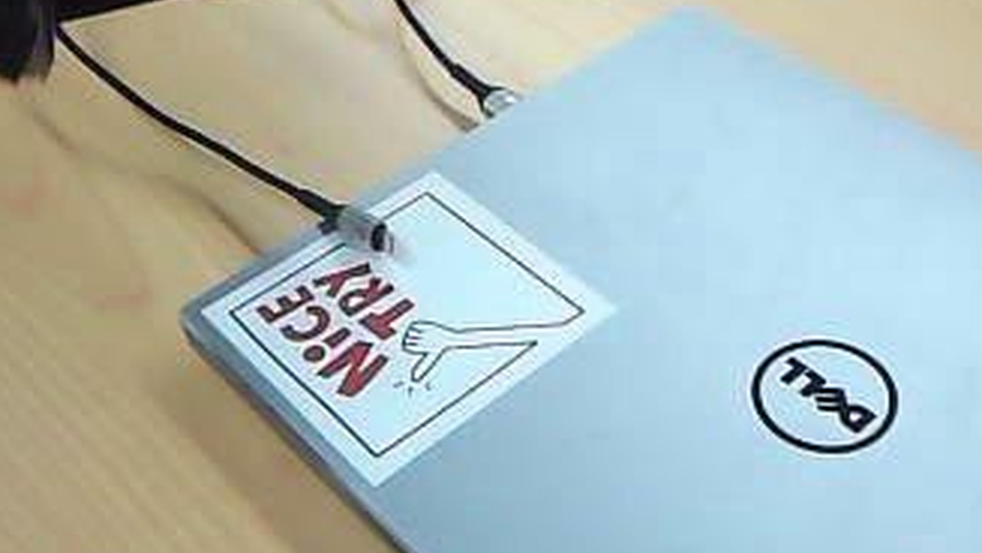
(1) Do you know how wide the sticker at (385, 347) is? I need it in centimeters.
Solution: 9.0 centimetres
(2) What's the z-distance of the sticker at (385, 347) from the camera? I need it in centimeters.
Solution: 40.1 centimetres
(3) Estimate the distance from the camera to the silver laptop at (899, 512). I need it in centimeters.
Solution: 35.3 centimetres
